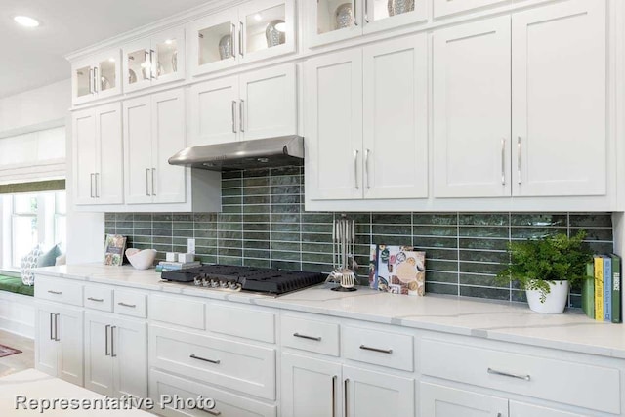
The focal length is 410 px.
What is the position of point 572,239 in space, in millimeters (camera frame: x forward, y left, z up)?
(1787, -1133, -136)

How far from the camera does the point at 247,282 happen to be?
225 cm

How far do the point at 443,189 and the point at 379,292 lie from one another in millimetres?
701

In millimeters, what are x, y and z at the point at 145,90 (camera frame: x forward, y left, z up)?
(2986, 1211, 860)

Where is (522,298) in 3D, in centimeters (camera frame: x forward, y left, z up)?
(200, -103, -44)

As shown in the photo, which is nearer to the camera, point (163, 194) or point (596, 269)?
point (596, 269)

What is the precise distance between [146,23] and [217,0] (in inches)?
25.6

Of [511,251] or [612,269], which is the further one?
[511,251]

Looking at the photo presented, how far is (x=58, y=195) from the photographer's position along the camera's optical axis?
475 centimetres

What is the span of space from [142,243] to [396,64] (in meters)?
2.62

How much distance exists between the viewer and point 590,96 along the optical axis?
5.26 feet

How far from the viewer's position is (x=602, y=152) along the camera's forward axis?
158 centimetres

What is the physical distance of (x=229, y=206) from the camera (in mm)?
3016

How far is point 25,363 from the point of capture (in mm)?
3740

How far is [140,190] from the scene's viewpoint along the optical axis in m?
3.03

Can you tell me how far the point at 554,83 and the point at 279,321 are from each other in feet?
5.32

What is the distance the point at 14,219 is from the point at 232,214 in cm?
392

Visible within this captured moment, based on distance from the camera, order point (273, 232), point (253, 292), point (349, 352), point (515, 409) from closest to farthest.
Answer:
1. point (515, 409)
2. point (349, 352)
3. point (253, 292)
4. point (273, 232)

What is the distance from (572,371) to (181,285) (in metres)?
2.01

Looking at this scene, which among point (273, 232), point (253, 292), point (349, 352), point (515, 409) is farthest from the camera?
point (273, 232)

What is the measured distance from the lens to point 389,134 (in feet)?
6.72

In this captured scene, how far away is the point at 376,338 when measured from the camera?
1.78 metres
